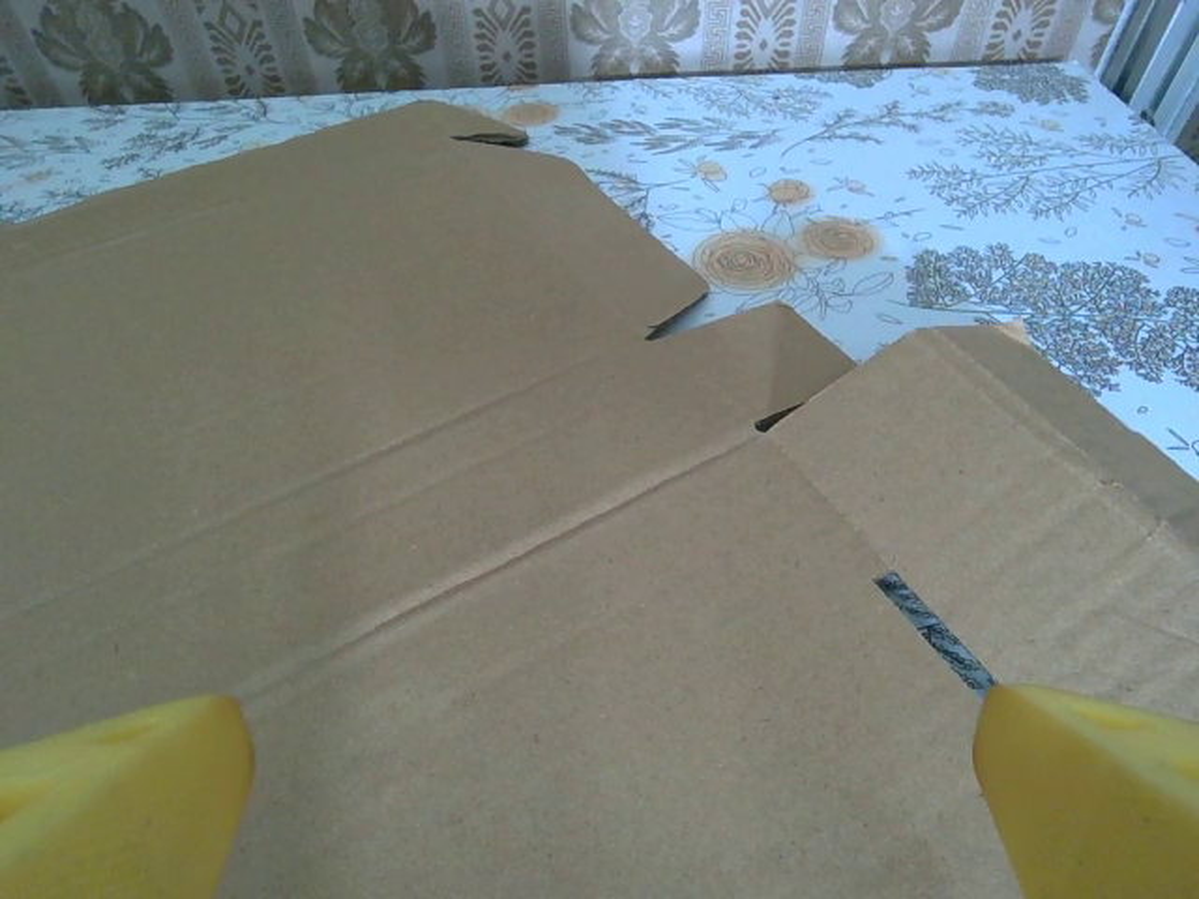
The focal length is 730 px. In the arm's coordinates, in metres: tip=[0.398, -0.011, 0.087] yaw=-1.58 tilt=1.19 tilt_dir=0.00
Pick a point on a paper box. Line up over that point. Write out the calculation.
Paper box: at (469, 562)
Going straight down, the gripper lands at: (622, 865)
Gap right in the picture ≈ -0.037 m
Gap up in the picture ≈ 0.069 m
Picture right, in the arm's axes = (cos(yaw), sin(yaw)) = (cos(-1.58), sin(-1.58)) = (-0.009, -1.000)
Picture up, in the arm's axes = (-sin(yaw), cos(yaw)) = (1.000, -0.009)
Move = gap right * picture right + gap up * picture up = -0.037 * (-0.009, -1.000) + 0.069 * (1.000, -0.009) = (0.069, 0.036) m
Target = tip + move = (0.398, -0.011) + (0.069, 0.036) = (0.467, 0.025) m
Distance to move = sqrt(0.069^2 + 0.036^2) = 0.078 m
Lined up before moving (within 0.02 m)? 0.078 >= 0.02, so no
